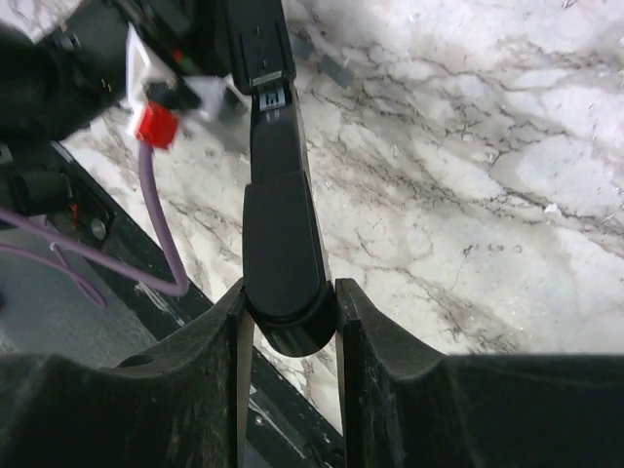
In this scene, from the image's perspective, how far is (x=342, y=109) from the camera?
1.080 feet

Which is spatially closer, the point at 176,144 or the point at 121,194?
the point at 176,144

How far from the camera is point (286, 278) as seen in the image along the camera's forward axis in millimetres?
120

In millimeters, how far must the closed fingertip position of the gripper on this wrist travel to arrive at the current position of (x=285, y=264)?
30

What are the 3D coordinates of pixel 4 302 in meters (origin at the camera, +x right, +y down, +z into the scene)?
(-0.621, 0.134, 0.761)

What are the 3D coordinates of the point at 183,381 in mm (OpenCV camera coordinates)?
(-21, 23, 61)

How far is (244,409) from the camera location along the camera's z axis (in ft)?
0.386

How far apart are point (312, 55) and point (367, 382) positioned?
0.315m

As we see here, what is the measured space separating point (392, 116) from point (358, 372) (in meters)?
0.262

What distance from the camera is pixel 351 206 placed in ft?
1.136

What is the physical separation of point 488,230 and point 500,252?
0.74 inches

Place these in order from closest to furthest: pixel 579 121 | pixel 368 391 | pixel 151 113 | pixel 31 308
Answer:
1. pixel 368 391
2. pixel 151 113
3. pixel 579 121
4. pixel 31 308

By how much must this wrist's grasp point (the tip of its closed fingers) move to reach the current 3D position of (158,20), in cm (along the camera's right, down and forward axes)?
(-7.7, -13.3, 5.5)

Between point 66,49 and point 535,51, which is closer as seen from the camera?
point 66,49

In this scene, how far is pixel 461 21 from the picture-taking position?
0.271 m

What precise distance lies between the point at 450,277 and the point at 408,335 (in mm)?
248

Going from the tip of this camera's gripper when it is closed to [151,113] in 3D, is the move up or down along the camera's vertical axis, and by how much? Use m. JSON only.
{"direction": "up", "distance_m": 0.077}

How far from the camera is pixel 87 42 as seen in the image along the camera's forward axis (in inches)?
8.88

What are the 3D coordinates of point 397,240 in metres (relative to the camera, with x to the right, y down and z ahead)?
(0.072, 0.004, 0.333)

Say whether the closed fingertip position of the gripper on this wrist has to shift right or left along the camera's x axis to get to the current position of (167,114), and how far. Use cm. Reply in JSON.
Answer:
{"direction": "left", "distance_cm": 6.5}

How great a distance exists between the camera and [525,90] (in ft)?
0.862

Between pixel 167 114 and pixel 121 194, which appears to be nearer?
pixel 167 114

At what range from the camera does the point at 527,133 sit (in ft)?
0.879

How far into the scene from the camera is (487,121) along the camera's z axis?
0.279 m

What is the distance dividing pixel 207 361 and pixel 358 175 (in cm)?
27.9

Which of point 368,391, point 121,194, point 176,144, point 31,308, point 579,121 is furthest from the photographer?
point 31,308

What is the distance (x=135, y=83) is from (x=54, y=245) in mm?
525
